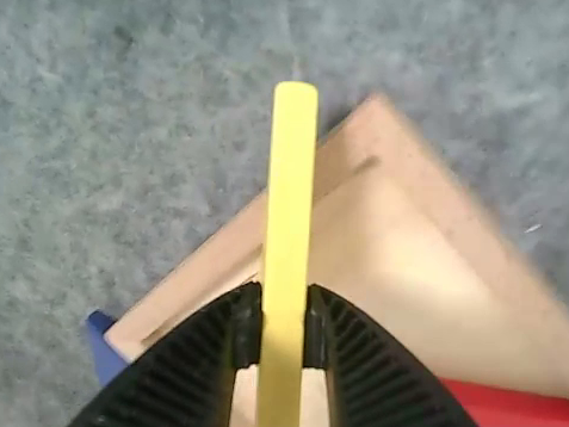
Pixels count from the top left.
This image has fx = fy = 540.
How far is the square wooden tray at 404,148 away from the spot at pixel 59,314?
13.9 cm
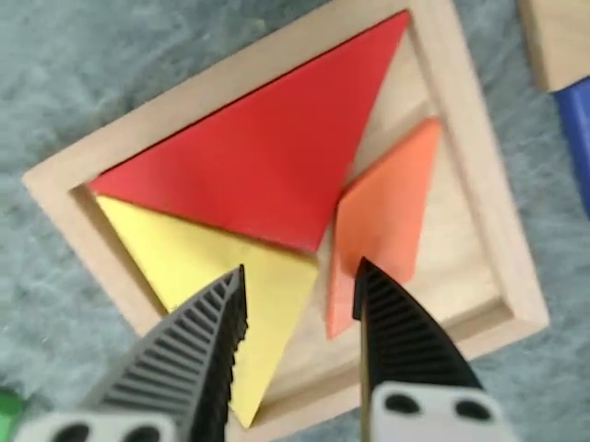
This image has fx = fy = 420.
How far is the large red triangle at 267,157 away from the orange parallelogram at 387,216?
4.0 cm
